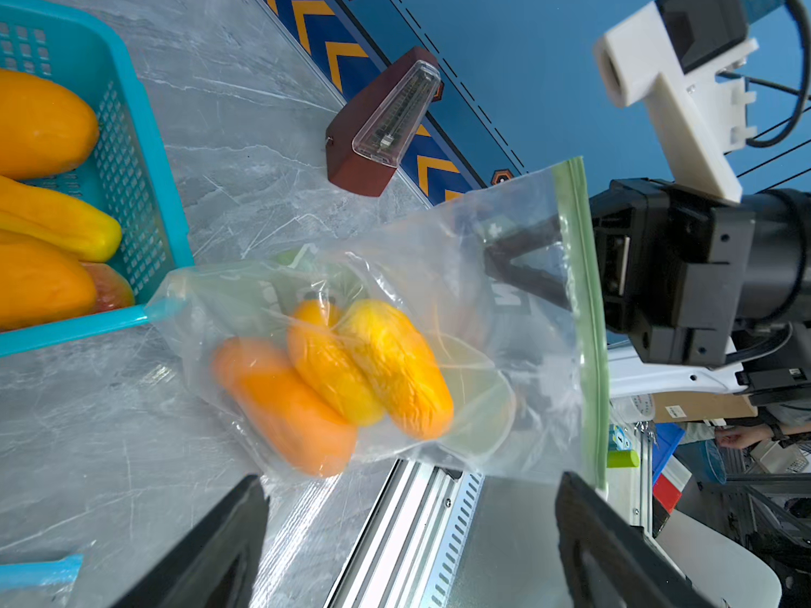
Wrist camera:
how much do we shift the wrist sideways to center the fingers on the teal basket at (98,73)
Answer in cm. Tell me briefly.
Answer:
For the teal basket: 28.3 cm left.
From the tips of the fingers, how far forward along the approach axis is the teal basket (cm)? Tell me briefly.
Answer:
Something like 31.1 cm.
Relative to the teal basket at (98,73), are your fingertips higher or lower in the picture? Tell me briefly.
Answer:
The fingertips are lower in the picture.
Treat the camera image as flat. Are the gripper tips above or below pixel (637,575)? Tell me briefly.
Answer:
The gripper tips appear above pixel (637,575) in the camera image.
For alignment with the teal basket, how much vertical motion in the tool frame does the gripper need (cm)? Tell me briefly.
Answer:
10.1 cm up relative to the gripper axis.
